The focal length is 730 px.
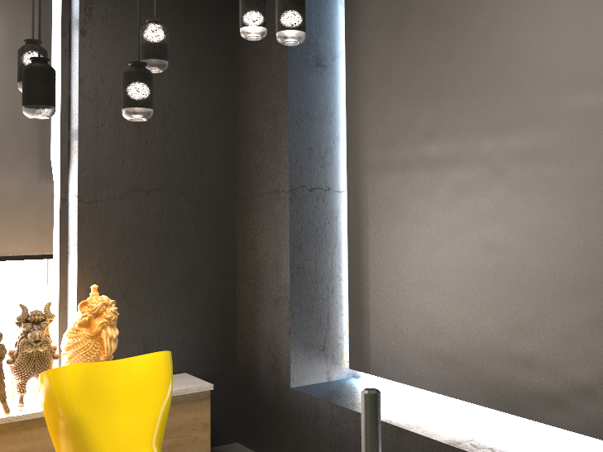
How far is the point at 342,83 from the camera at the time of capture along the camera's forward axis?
4787 mm

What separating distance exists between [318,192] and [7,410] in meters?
2.16

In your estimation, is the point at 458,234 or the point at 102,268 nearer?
the point at 458,234

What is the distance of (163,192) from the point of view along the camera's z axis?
15.8 ft

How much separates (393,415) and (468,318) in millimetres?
651

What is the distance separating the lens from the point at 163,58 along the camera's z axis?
10.3 feet

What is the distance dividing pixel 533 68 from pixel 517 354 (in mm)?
1407

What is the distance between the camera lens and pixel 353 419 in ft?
13.3

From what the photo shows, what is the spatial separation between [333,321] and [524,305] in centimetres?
147

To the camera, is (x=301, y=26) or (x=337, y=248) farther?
(x=337, y=248)

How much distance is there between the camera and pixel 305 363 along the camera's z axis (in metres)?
4.65

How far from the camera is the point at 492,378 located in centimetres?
380

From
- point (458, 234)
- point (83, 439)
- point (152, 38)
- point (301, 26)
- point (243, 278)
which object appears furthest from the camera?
point (243, 278)

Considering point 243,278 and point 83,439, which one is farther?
point 243,278

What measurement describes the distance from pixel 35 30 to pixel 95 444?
2.61m

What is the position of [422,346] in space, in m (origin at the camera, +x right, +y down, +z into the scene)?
(0.69, 0.68, 4.22)

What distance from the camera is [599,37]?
3.21 metres

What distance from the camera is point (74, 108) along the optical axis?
15.0ft

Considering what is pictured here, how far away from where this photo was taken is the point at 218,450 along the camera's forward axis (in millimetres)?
5000

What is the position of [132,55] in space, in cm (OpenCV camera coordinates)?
(-110, -111, 469)

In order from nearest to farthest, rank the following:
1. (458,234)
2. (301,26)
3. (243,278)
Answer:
(301,26) < (458,234) < (243,278)

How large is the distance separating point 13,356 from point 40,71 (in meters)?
1.88

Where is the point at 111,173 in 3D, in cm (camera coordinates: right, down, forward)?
(-120, -34, 463)
